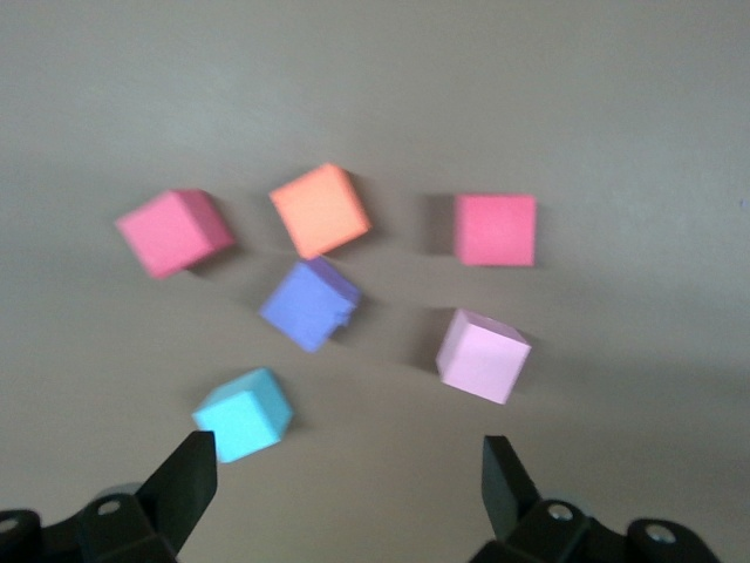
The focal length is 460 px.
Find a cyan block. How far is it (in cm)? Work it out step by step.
Location: (244, 413)
Opposite edges: (227, 383), (260, 449)
Size in the image = sqrt((260 - 227)^2 + (449 - 383)^2) = 74 px
True size: about 7.6 cm
Distance from the camera = focal length * true size / size in the image = 460 * 7.6 / 74 = 47.2 cm
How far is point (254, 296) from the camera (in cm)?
46.7
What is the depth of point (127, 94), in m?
0.428
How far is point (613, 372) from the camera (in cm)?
47.2
